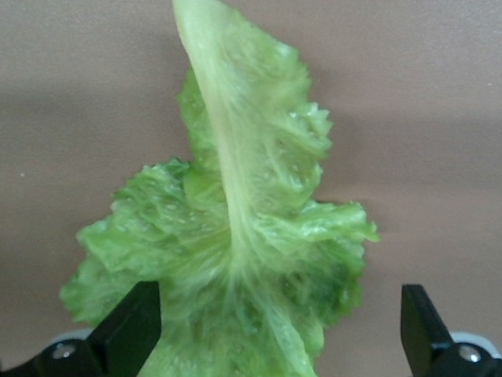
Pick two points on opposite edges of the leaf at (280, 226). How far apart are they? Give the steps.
True size ≈ 9.7 cm
Opposite edges: (137, 173), (363, 257)
Size in the image = √((363 − 137)² + (257 − 173)²) = 241 px
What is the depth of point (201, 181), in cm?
15.2
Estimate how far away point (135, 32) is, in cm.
15.1
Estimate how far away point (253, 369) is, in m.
0.162
